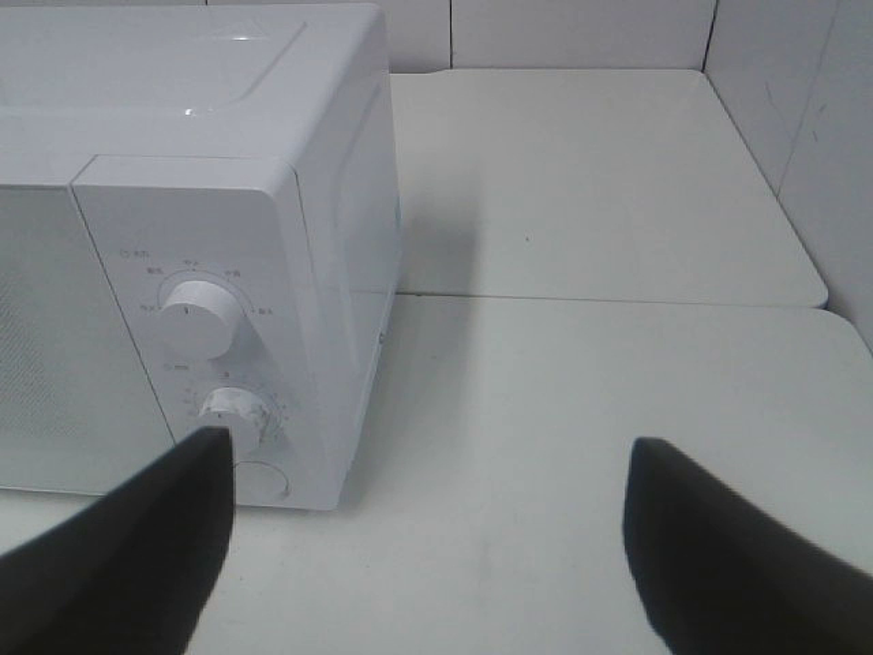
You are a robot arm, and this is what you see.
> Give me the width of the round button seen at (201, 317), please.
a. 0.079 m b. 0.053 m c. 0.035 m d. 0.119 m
c
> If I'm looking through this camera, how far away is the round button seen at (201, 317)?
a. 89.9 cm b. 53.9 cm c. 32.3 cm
c
